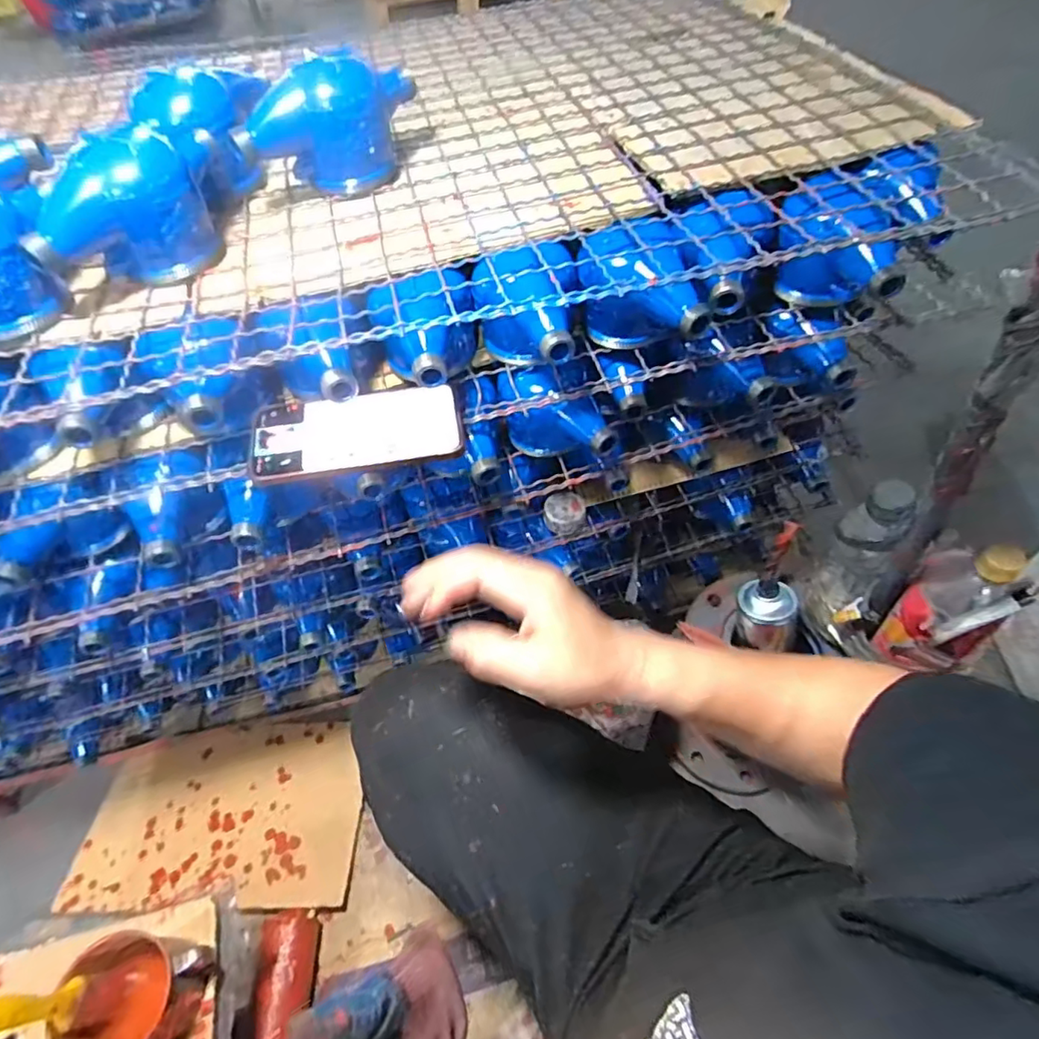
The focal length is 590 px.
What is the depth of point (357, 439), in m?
0.46
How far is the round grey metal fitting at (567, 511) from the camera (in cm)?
63.5
